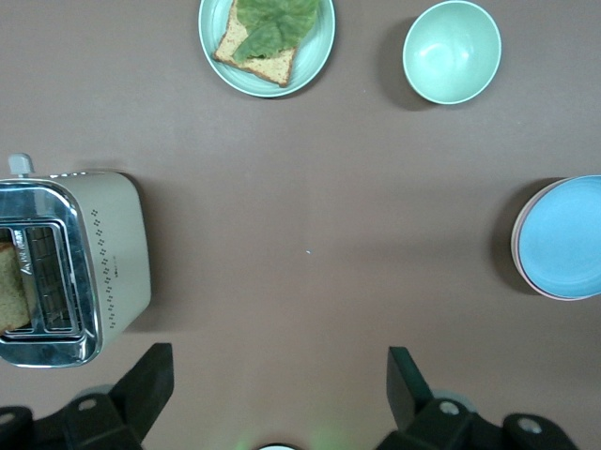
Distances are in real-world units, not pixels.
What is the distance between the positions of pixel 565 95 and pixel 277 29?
1.479ft

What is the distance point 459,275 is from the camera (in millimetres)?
620

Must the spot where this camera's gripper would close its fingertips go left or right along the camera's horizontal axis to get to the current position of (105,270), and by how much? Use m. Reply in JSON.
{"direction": "left", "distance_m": 0.254}

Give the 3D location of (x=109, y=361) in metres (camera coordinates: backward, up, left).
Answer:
(-0.670, -0.246, 0.360)

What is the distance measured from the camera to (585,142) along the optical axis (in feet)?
1.874

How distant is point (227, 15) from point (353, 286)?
468mm

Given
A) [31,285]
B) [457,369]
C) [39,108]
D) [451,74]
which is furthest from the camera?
[457,369]

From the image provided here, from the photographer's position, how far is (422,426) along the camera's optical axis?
0.325 feet

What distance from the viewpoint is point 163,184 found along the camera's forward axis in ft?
1.966

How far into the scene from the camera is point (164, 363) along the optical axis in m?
0.145

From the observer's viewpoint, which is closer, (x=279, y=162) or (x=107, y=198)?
(x=107, y=198)

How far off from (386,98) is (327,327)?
1.299 ft

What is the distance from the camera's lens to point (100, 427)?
9.7 centimetres

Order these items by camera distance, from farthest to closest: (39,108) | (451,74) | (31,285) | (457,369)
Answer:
(457,369), (39,108), (451,74), (31,285)

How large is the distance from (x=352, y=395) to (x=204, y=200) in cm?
44.4

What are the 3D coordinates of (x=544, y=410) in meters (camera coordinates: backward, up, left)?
(-0.668, -0.336, -0.446)

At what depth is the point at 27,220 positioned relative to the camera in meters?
0.437

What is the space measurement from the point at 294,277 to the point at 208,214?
0.588ft

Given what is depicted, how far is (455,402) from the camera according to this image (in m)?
0.108

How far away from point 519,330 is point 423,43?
0.508 meters

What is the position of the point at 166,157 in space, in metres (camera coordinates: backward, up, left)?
(-0.590, 0.117, 0.222)

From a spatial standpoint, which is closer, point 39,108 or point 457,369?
point 39,108

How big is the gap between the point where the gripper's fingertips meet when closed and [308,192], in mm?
450

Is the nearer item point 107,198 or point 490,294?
point 107,198

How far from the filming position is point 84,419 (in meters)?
0.100

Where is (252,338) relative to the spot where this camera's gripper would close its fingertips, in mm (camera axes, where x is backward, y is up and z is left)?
(-489, -135, 82)

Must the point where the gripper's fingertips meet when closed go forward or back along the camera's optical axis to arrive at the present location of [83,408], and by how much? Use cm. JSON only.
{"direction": "back", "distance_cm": 6.1}
